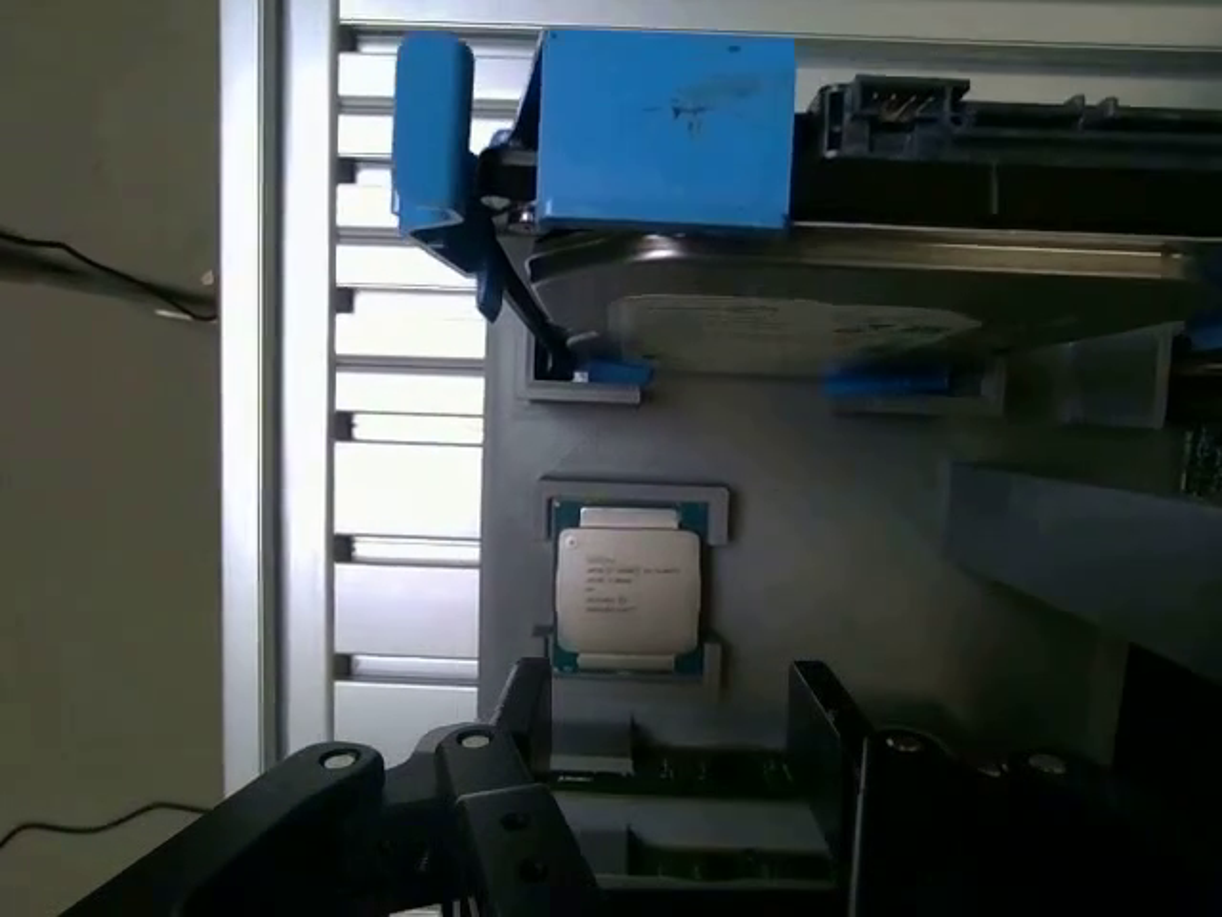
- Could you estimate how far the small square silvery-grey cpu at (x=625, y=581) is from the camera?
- approximately 21.5 centimeters
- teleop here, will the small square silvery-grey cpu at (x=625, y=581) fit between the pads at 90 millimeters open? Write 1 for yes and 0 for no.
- 1
